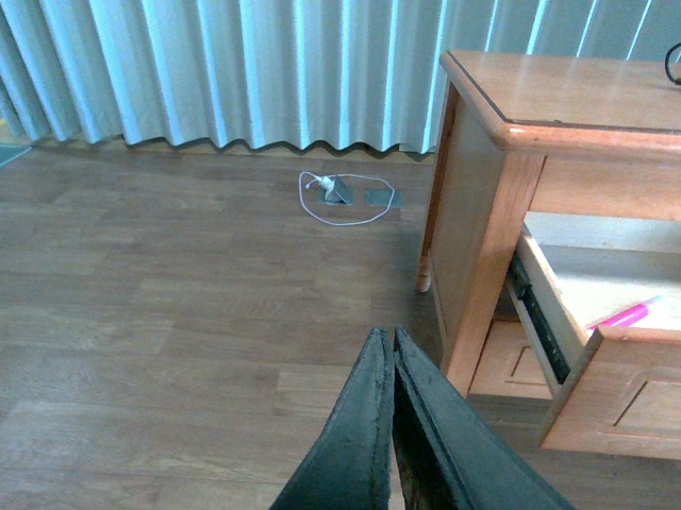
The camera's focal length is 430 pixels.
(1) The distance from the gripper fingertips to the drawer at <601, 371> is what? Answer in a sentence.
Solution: The drawer at <601, 371> sits 28.6 cm from the gripper's fingertips.
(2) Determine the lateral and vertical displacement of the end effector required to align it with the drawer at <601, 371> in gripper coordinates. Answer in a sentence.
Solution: The sideways and vertical offset from the gripper's axis to the drawer at <601, 371> is 18.4 cm to the right and 16.0 cm down.
